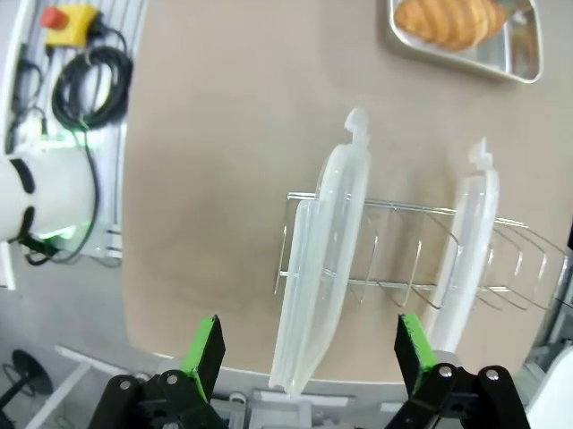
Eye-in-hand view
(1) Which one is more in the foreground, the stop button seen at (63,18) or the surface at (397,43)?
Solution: surface at (397,43)
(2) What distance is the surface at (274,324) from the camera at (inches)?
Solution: 14.6
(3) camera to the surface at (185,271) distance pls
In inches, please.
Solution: 14.2
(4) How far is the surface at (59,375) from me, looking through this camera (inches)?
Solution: 57.3
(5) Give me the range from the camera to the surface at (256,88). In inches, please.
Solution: 12.4
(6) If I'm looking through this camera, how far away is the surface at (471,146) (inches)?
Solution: 12.5
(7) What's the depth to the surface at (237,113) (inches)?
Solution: 12.6
